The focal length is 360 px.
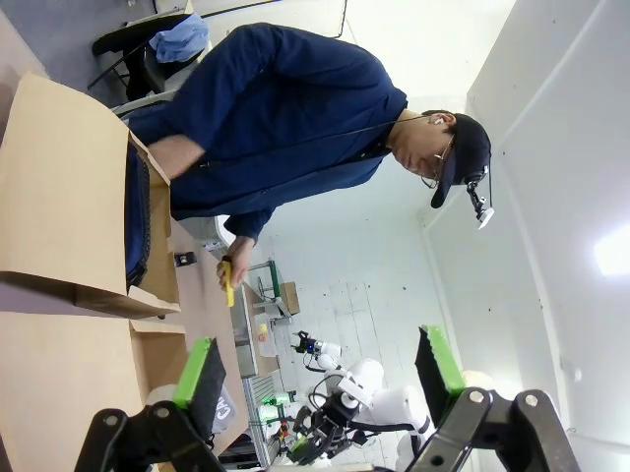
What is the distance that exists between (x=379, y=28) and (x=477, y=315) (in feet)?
8.107

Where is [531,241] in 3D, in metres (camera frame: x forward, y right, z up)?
(2.177, 1.505, -0.001)

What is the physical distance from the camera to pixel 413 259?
11.661 ft

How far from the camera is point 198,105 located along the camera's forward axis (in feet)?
2.052

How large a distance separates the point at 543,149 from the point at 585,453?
1.983m

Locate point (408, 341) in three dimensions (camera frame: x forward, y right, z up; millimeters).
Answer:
(3219, 883, -951)

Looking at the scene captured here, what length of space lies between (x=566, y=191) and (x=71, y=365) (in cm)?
237.8

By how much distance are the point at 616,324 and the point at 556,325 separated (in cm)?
53.2

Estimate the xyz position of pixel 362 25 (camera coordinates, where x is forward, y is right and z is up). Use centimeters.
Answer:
(218.7, 33.8, 152.4)

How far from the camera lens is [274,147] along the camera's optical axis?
29.46 inches

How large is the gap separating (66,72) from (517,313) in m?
3.268

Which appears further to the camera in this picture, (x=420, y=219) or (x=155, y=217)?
(x=420, y=219)

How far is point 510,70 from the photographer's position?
2.122m

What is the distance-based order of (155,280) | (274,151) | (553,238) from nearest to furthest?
1. (155,280)
2. (274,151)
3. (553,238)

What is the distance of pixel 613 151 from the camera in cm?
136.7

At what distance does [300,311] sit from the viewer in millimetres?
3402

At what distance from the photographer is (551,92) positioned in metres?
1.773

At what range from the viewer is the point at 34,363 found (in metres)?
0.223

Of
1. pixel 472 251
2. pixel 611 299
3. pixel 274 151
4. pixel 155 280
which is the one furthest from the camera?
pixel 472 251

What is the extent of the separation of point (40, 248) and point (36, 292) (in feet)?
0.242

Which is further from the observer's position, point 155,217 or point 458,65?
point 458,65

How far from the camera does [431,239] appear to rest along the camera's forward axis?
3695 millimetres

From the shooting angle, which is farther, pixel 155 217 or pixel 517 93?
pixel 517 93
